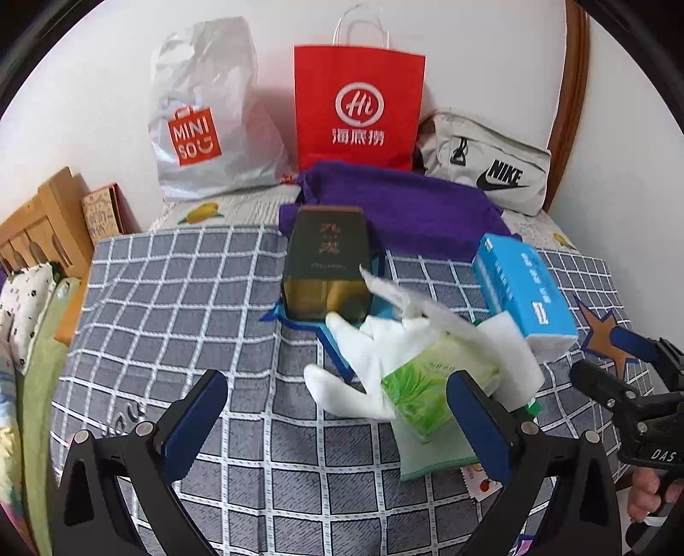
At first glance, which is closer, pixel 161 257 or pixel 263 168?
pixel 161 257

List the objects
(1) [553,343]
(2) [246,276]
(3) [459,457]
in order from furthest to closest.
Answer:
1. (2) [246,276]
2. (1) [553,343]
3. (3) [459,457]

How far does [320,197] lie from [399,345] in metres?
0.298

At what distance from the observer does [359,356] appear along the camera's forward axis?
0.660ft

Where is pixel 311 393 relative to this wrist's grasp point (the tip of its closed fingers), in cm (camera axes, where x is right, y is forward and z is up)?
(-2.1, 6.9, -4.2)

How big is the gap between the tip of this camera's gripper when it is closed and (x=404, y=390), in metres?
0.059

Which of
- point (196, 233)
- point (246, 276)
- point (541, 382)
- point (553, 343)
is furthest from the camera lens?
point (196, 233)

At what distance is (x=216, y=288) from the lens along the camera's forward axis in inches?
10.96

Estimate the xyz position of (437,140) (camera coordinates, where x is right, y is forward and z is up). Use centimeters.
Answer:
(20.0, 43.4, 31.5)

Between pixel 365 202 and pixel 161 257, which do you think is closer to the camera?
pixel 161 257

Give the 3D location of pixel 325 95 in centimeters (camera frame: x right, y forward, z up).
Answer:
(-2.1, 35.6, 34.9)

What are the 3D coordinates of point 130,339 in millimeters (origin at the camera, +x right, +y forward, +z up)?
(-231, 223, -47)

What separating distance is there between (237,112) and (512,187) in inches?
21.12

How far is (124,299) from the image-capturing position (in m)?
0.257

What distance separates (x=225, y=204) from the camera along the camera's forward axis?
41.0cm

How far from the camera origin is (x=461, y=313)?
0.895ft

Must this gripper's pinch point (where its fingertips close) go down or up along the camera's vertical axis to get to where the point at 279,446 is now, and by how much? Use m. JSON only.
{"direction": "down", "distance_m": 0.075}

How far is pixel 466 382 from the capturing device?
93 millimetres

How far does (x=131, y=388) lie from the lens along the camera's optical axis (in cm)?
18.5

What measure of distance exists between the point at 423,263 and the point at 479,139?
1.096 ft

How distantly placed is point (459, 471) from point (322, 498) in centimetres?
11.2

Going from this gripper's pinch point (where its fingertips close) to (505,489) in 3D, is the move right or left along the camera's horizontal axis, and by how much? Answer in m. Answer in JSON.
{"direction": "right", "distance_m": 0.044}

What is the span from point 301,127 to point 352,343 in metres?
0.407

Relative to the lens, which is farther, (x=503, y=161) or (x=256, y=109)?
(x=503, y=161)

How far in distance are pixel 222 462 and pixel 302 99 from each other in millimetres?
517

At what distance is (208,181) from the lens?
38.4 centimetres

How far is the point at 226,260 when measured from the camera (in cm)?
30.3
